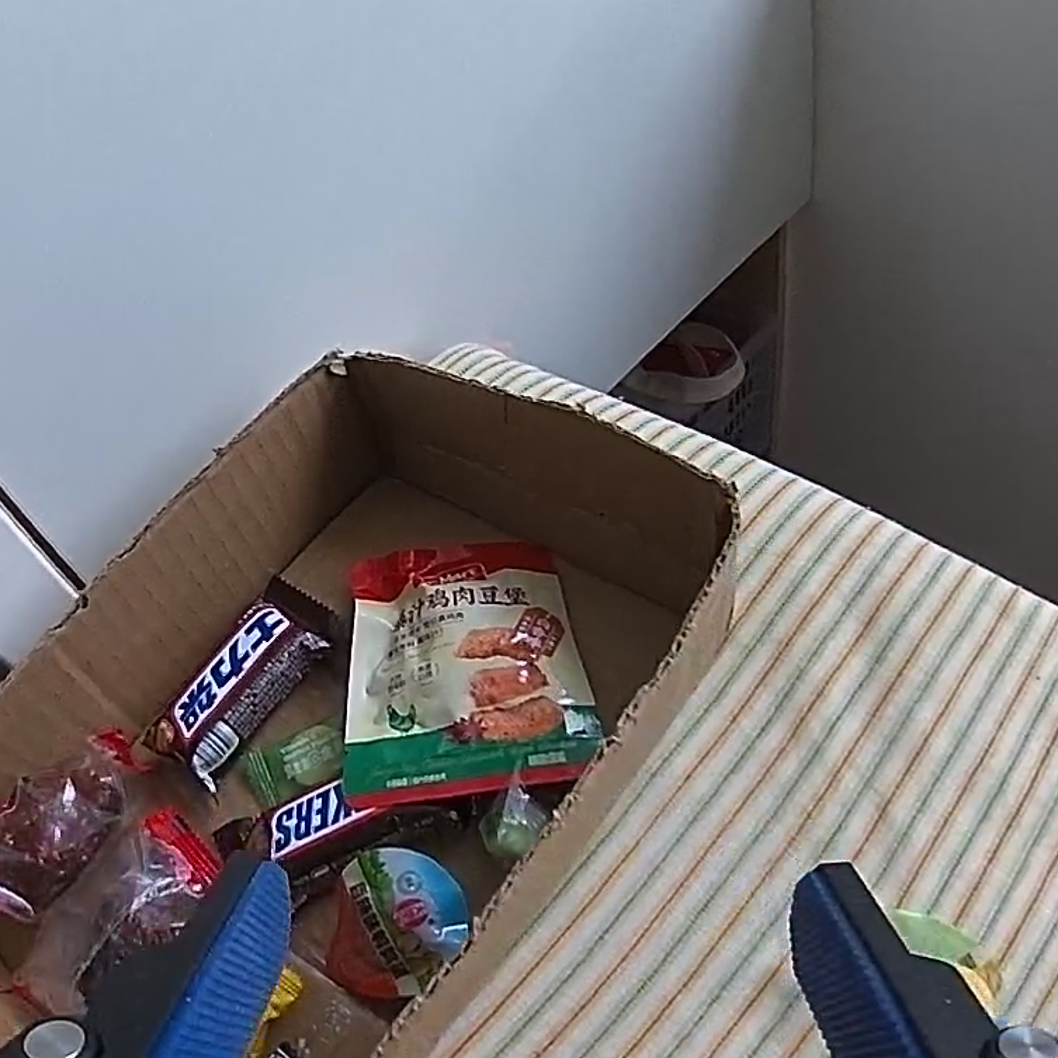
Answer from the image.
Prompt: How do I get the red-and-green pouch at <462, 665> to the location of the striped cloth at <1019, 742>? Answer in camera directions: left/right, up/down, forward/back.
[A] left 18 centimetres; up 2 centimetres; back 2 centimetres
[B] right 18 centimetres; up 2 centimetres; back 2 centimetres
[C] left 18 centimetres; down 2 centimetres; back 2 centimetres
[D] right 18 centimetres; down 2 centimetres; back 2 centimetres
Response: D

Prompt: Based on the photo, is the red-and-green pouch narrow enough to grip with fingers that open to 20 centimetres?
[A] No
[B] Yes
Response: B

